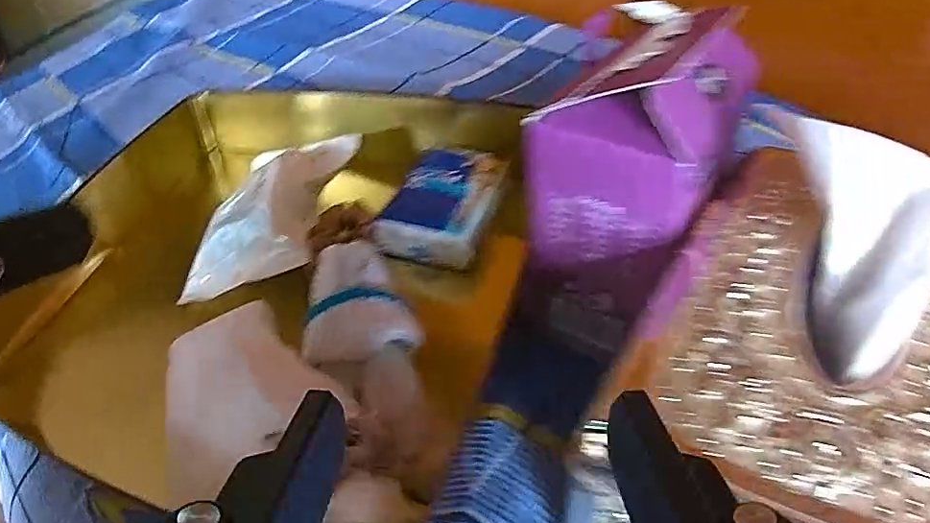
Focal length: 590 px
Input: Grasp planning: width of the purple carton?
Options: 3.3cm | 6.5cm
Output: 6.5cm
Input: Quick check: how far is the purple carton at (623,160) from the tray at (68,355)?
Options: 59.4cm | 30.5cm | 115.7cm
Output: 30.5cm
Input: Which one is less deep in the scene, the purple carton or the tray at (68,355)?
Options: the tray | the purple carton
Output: the purple carton
